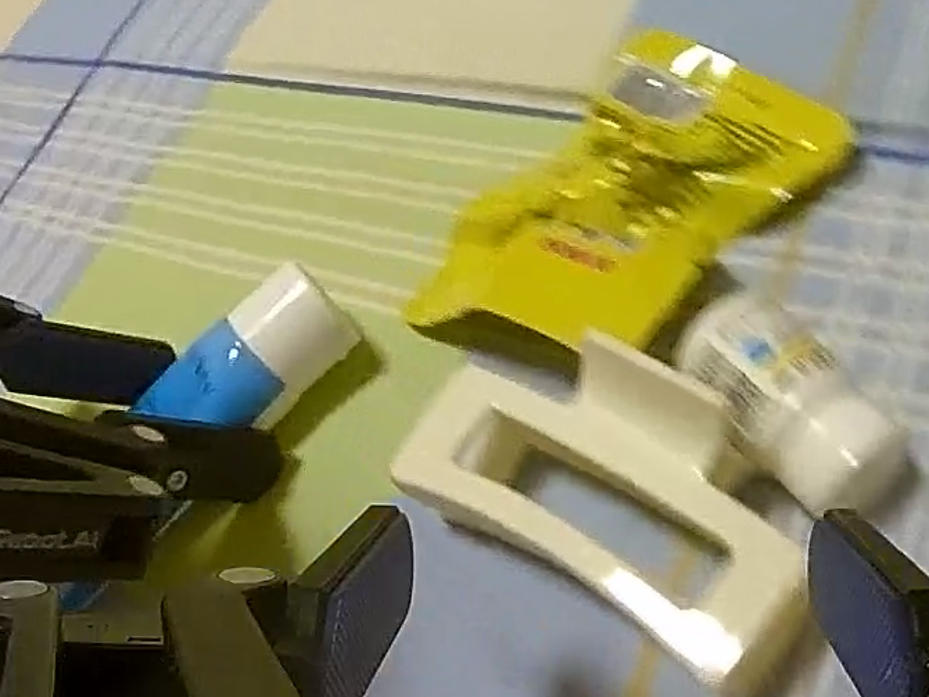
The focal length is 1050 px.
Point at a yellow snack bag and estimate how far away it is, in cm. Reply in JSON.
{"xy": [685, 151], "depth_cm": 26.4}
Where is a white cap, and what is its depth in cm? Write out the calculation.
Pixel: (293, 326)
Edges: (239, 303), (313, 382)
Apparent size = sqrt((313 - 239)^2 + (382 - 303)^2) = 108 px
Real size: about 2.7 cm
Distance from the camera = focal length * real size / apparent size = 1050 * 2.7 / 108 = 26.2 cm
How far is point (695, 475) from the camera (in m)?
0.20
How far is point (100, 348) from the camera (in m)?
0.24
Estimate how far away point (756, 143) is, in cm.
26.3
